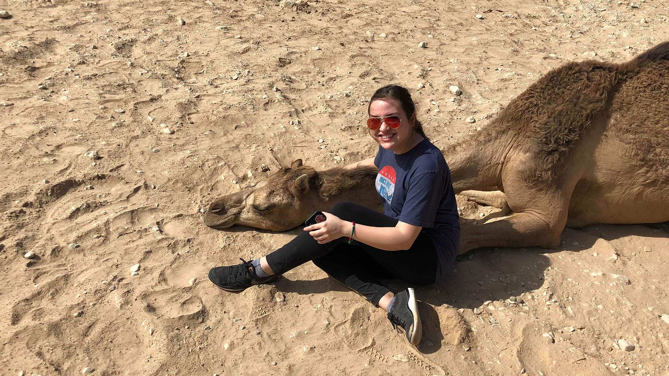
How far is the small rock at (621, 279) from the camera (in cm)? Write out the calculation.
Opposite edges: (610, 274), (630, 282)
True span ≈ 16.8 cm
Span in pixels = √((630 - 610)² + (282 - 274)²) = 22 px
Focal length ≈ 470 px
Depth = focal length × true span / span in pixels = 470 × 16.8 / 22 = 358.9 cm
